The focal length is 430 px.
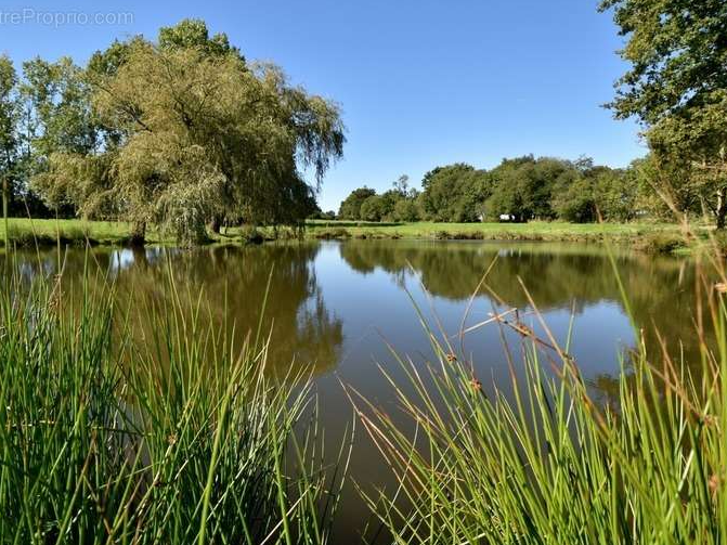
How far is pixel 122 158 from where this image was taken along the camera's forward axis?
10675 mm

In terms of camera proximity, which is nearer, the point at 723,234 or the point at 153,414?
the point at 153,414

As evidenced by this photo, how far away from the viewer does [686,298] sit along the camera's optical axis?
20.9ft

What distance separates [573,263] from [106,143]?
14967 millimetres

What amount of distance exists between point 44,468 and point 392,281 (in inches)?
301

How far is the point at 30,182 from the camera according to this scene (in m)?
13.3

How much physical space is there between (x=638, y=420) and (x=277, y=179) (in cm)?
1240

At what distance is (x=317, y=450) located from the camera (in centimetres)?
213

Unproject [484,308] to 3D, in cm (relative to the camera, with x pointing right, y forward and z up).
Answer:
(153, 542, -45)

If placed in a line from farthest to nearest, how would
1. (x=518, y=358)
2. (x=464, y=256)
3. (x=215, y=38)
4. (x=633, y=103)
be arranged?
1. (x=215, y=38)
2. (x=464, y=256)
3. (x=633, y=103)
4. (x=518, y=358)

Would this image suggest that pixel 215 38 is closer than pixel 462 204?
Yes

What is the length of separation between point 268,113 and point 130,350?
12927mm

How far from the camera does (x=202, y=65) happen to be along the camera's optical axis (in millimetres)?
11579

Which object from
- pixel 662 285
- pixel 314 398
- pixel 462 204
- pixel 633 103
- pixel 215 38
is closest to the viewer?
pixel 314 398

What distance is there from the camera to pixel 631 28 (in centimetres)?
1055

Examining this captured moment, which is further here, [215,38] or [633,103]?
[215,38]

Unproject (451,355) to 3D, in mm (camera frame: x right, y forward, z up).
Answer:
(187, 916, -177)

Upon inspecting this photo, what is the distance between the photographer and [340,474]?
76.8 inches

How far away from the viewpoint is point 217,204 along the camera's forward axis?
10.0m

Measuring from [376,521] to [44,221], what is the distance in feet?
62.5

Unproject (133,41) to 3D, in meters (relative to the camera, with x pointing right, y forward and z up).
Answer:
(-6.30, 12.10, 6.35)

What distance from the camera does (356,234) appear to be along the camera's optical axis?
2698 centimetres

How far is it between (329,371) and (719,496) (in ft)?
9.80
